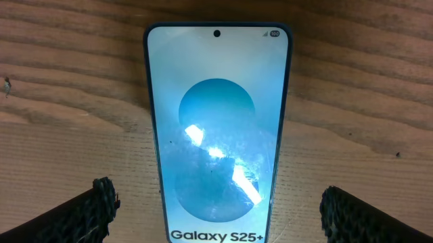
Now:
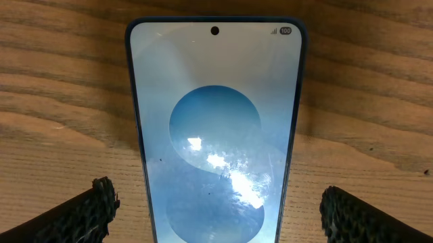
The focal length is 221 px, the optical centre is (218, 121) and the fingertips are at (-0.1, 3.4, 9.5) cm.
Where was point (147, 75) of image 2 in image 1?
[161, 70]
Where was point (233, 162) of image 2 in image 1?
[232, 144]
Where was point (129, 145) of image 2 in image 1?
[143, 130]
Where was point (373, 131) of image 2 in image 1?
[351, 118]
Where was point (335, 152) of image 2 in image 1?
[319, 136]
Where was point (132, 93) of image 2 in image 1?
[147, 85]
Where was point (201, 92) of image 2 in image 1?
[206, 84]
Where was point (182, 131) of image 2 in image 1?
[189, 117]
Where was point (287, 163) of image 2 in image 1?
[277, 146]
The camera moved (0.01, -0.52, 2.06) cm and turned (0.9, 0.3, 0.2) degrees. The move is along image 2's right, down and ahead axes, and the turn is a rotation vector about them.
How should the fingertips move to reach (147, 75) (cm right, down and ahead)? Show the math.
In image 1: (161, 70)
Lens distortion: small
Corrected for the turn = (161, 70) rotated by (-0.9, -0.3, -0.2) degrees = (160, 74)
Disparity in x = 160 − 147 = 13 px
Pixels from centre = 160 − 218 = -58 px
Depth = (focal length × move right − pixels from centre × move ahead) ÷ disparity = (221 × 0.01 − (-58) × 2.06) ÷ 13 = (2.21 − (-119.48)) ÷ 13 = 121.69 ÷ 13 = 9.4 cm
Right of the camera = (x − centre x) × depth ÷ focal length = (147 − 218) × 9.4 ÷ 221 = -3.0 cm
Down from the camera = (y − centre y) × depth ÷ focal length = (75 − 121) × 9.4 ÷ 221 = -2.0 cm
From the fingertips = (right, down, depth) − fingertips = (-3.0, -2.0, 9.4) − (-0.1, 3.4, 9.5) = (-2.9, -5.4, -0.1) cm
Between the fingers? no
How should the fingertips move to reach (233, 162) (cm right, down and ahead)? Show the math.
In image 1: (232, 144)
Lens distortion: small
Corrected for the turn = (232, 144) rotated by (-0.9, -0.3, -0.2) degrees = (231, 147)
Disparity in y = 147 − 162 = -15 px
Pixels from centre = 147 − 121 = 26 px
Depth = (focal length × move down − pixels from centre × move ahead) ÷ disparity = (221 × (-0.52) − 26 × 2.06) ÷ (-15) = (-114.92 − 53.56) ÷ (-15) = -168.48 ÷ (-15) = 11.2 cm
Right of the camera = (x − centre x) × depth ÷ focal length = (233 − 218) × 11.2 ÷ 221 = 0.8 cm
Down from the camera = (y − centre y) × depth ÷ focal length = (162 − 121) × 11.2 ÷ 221 = 2.1 cm
From the fingertips = (right, down, depth) − fingertips = (0.8, 2.1, 11.2) − (-0.1, 3.4, 9.5) = (0.9, -1.3, 1.7) cm
Between the fingers? no
